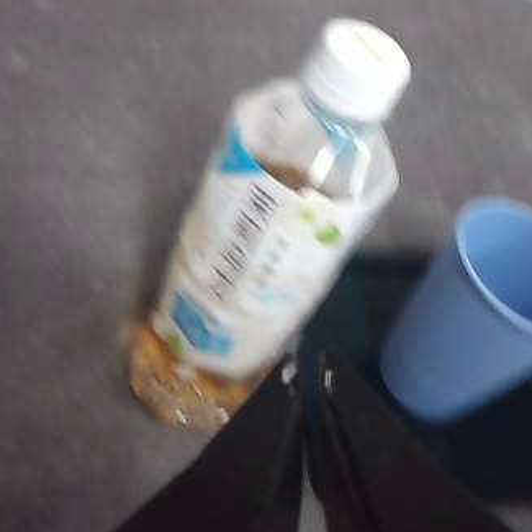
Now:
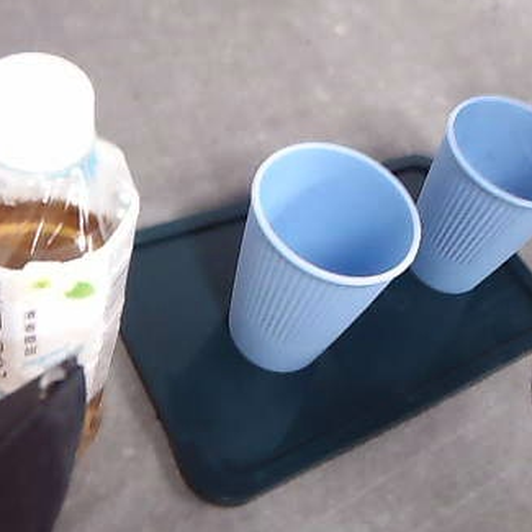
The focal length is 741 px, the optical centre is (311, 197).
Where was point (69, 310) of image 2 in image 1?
[311, 254]
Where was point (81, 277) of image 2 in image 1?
[338, 221]
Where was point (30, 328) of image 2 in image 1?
[274, 258]
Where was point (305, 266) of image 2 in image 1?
[496, 302]
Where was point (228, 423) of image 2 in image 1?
hidden
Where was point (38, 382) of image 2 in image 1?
on the gripper
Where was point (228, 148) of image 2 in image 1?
[408, 210]
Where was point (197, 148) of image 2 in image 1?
hidden
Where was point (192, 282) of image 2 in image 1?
[355, 312]
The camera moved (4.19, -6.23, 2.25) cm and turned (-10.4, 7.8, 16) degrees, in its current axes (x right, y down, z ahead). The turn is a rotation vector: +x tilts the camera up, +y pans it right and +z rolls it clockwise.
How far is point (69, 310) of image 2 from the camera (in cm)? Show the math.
Same point in image 1: (311, 254)
Lens distortion: small
Without the rotation = (311, 254) rotated by (10.4, -7.8, -16) degrees = (208, 133)
Shift in y = 133 - 310 = -177 px
Pixels from centre = 133 - 197 = -64 px
Depth = (focal length * move down - pixels from centre * move ahead) / shift = (741 * (-6.23) - (-64) * 2.25) / (-177) = (-4616.43 - (-144)) / (-177) = -4472.43 / (-177) = 25.3 cm
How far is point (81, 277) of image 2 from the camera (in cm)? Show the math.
Same point in image 1: (338, 221)
Lens distortion: small
Without the rotation = (338, 221) rotated by (10.4, -7.8, -16) degrees = (224, 93)
Shift in y = 93 - 277 = -184 px
Pixels from centre = 93 - 197 = -104 px
Depth = (focal length * move down - pixels from centre * move ahead) / shift = (741 * (-6.23) - (-104) * 2.25) / (-184) = (-4616.43 - (-234)) / (-184) = -4382.43 / (-184) = 23.8 cm
